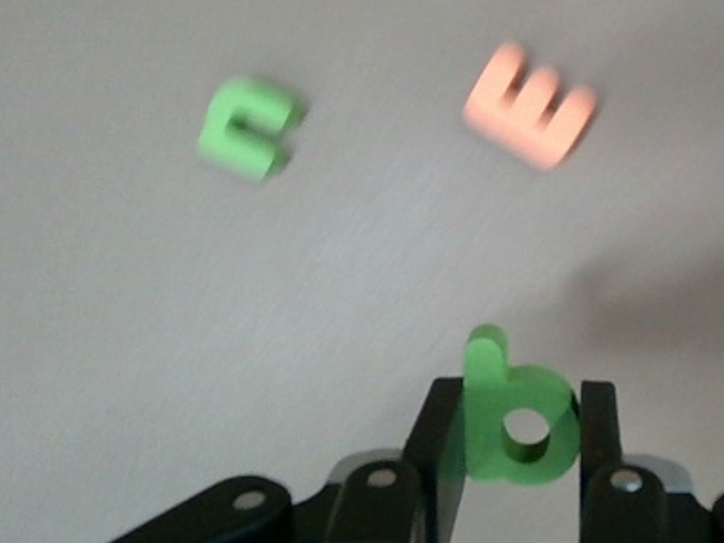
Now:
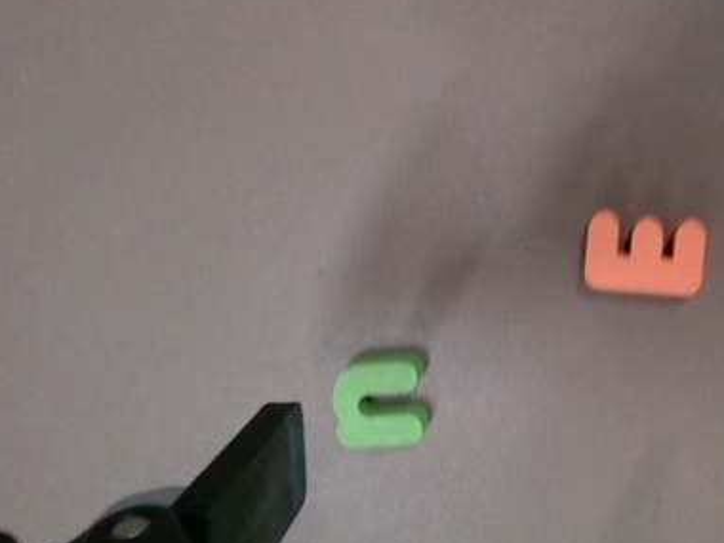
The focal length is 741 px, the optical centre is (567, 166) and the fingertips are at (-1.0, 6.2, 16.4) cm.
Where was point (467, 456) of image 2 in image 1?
[299, 212]
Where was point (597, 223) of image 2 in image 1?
[501, 54]
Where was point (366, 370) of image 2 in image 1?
[249, 92]
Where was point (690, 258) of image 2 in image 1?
[563, 133]
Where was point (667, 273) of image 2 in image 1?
[536, 140]
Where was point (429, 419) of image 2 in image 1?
[284, 164]
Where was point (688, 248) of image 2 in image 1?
[567, 121]
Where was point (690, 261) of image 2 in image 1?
[561, 138]
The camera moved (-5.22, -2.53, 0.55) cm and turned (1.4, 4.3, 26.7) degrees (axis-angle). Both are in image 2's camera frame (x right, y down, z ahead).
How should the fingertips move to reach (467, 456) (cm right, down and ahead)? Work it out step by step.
Same point in image 1: (299, 212)
Lens distortion: small
Corrected for the turn = (299, 212) rotated by (-1.4, -4.3, -26.7) degrees = (291, 364)
Parallax in x = 291 - 467 = -176 px
Pixels from centre = 291 - 567 = -276 px
Depth = (focal length * move right - pixels from centre * move ahead) / parallax = (741 * (-5.22) - (-276) * 0.55) / (-176) = (-3868.02 - (-151.8)) / (-176) = -3716.22 / (-176) = 21.1 cm
Right of the camera = (x - centre x) * depth / focal length = (467 - 567) * 21.1 / 741 = -2.8 cm
Down from the camera = (y - centre y) * depth / focal length = (456 - 166) * 21.1 / 741 = 8.3 cm
From the fingertips = (right, down, depth) - fingertips = (-2.8, 8.3, 21.1) - (-1.0, 6.2, 16.4) = (-1.8, 2.1, 4.7) cm
Between the fingers? no
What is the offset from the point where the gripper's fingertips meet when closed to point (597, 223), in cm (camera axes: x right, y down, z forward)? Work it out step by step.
Same point in image 1: (501, 54)
Lens distortion: small
Corrected for the turn = (501, 54) rotated by (-1.4, -4.3, -26.7) degrees = (407, 125)
Parallax in x = 407 - 597 = -190 px
Pixels from centre = 407 - 567 = -160 px
Depth = (focal length * move right - pixels from centre * move ahead) / parallax = (741 * (-5.22) - (-160) * 0.55) / (-190) = (-3868.02 - (-88)) / (-190) = -3780.02 / (-190) = 19.9 cm
Right of the camera = (x - centre x) * depth / focal length = (597 - 567) * 19.9 / 741 = 0.8 cm
Down from the camera = (y - centre y) * depth / focal length = (223 - 166) * 19.9 / 741 = 1.5 cm
From the fingertips = (right, down, depth) - fingertips = (0.8, 1.5, 19.9) - (-1.0, 6.2, 16.4) = (1.8, -4.7, 3.5) cm
Between the fingers? no
